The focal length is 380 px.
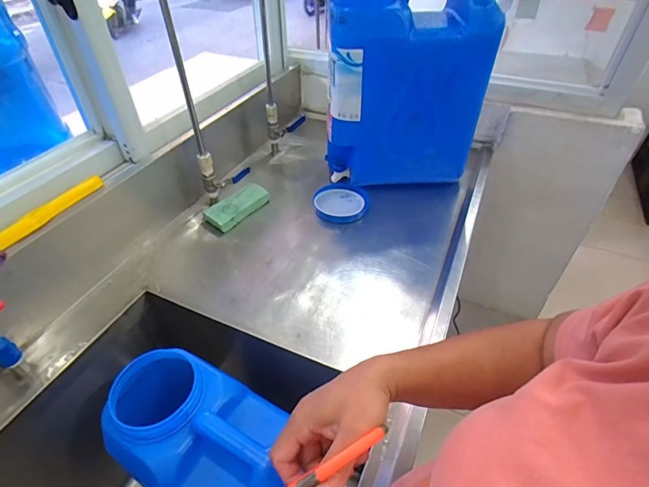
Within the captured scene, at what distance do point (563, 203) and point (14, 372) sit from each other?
125.0 centimetres

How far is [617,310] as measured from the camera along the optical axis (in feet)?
0.823

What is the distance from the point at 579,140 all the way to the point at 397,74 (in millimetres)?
547

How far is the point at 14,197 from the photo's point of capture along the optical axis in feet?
2.001

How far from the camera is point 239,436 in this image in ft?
1.515

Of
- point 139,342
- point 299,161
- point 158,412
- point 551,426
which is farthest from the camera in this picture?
point 299,161

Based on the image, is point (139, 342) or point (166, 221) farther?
point (166, 221)

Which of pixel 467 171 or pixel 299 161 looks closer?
pixel 467 171

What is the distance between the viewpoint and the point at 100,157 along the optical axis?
2.440 ft

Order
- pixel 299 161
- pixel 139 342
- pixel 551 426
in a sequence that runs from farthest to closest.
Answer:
pixel 299 161 > pixel 139 342 > pixel 551 426

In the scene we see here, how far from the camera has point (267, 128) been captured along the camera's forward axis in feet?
3.357

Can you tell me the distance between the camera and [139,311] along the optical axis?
2.248 feet

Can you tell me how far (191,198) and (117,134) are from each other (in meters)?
0.194

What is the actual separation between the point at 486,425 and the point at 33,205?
28.57 inches

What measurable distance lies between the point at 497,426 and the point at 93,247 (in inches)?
27.22

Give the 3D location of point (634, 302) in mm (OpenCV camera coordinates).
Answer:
(197, 37, 241)

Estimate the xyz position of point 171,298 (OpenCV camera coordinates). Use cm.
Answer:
(-27.2, 9.7, 67.5)

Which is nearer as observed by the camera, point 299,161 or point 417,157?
point 417,157

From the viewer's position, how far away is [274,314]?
646 millimetres

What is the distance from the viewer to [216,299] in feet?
2.231

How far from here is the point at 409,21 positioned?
671 millimetres

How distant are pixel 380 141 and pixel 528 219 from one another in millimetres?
570

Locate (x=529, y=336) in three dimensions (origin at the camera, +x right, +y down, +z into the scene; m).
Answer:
(0.203, 0.092, 0.377)
